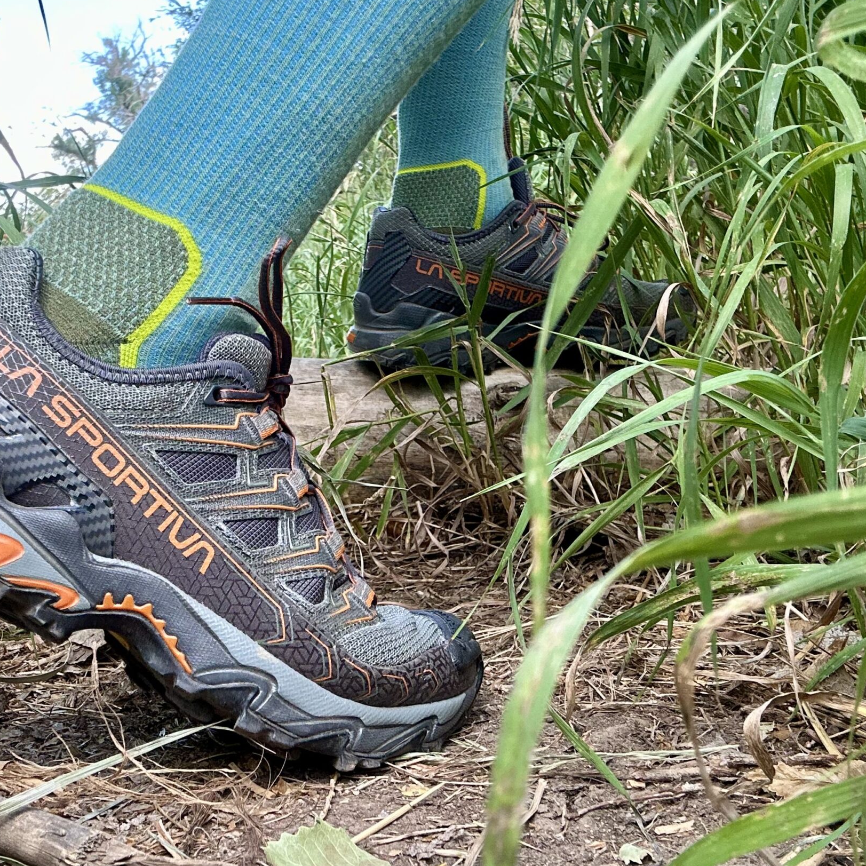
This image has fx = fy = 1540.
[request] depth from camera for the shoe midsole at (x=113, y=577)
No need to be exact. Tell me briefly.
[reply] I'd estimate 0.63 metres.
